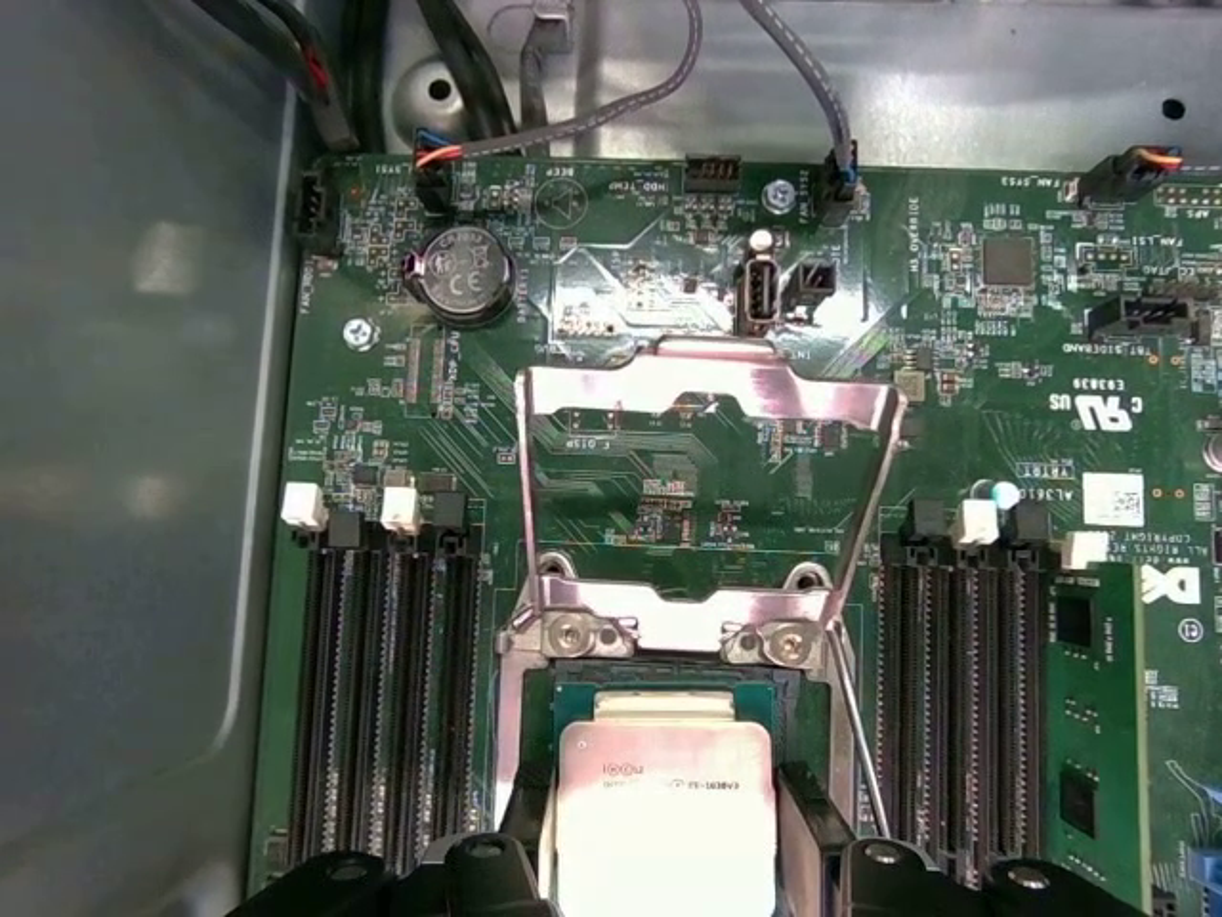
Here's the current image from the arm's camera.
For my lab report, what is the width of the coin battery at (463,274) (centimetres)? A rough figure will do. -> Approximately 2 centimetres
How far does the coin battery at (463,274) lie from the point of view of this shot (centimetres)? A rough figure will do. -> Approximately 17 centimetres
